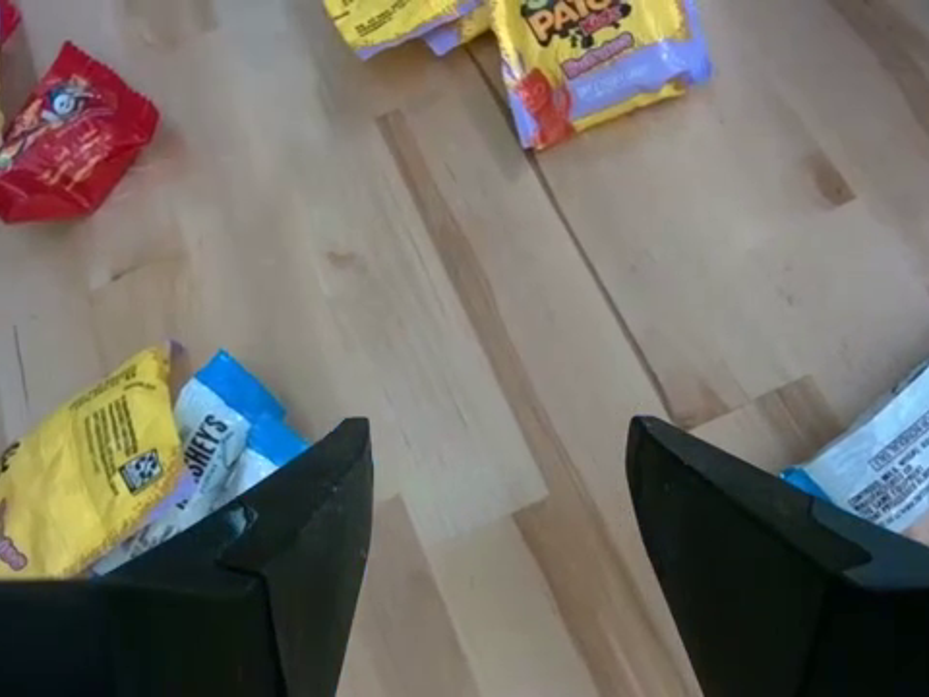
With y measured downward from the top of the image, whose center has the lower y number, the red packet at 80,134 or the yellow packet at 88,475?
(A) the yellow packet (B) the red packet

(B)

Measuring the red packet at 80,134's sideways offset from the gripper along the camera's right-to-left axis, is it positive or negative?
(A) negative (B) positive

(B)

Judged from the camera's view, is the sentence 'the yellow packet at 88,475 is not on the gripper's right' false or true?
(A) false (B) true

(B)

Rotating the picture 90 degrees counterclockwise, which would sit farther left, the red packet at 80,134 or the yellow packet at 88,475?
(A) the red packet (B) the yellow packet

(A)

